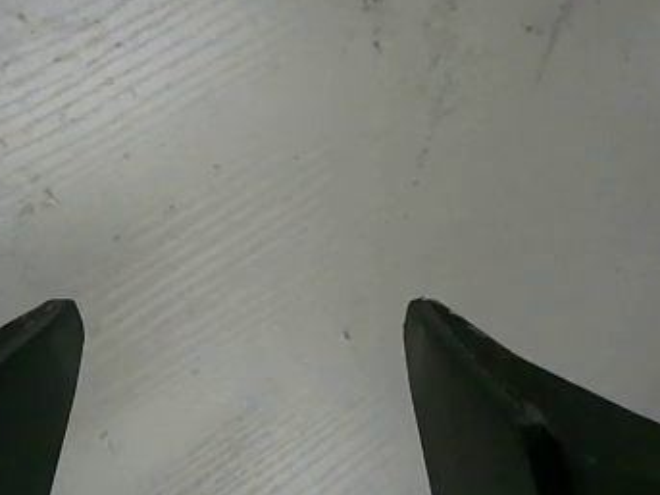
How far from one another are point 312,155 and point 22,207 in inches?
3.63

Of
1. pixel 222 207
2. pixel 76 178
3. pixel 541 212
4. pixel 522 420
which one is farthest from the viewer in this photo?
pixel 541 212

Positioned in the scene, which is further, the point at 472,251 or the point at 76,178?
the point at 472,251

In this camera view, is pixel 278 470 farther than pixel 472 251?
No

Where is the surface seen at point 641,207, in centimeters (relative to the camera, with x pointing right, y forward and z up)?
(12.4, 31.2, 1.6)

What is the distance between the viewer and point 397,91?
0.857ft

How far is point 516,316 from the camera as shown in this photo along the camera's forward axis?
0.278m

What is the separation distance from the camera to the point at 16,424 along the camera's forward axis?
11.1 centimetres

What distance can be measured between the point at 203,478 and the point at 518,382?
14.4 cm

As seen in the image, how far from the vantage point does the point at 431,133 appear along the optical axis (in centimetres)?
26.7

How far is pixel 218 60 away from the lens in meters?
0.231

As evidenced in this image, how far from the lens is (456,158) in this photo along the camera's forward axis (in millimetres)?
271

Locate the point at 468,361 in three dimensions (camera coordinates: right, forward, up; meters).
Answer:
(0.019, 0.109, -0.016)

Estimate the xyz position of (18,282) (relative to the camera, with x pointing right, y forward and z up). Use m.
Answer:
(-0.086, 0.199, -0.010)

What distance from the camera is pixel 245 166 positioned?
0.764 ft

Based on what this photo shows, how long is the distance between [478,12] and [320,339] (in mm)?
135

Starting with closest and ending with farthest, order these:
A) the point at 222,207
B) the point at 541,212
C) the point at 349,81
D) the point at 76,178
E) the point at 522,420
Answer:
1. the point at 522,420
2. the point at 76,178
3. the point at 222,207
4. the point at 349,81
5. the point at 541,212

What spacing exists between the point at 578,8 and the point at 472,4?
5.2cm

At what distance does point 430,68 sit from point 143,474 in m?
0.166

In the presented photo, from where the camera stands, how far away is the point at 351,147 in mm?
251

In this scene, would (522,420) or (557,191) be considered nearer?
(522,420)

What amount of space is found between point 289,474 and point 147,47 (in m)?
0.138

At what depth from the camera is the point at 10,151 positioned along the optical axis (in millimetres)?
200
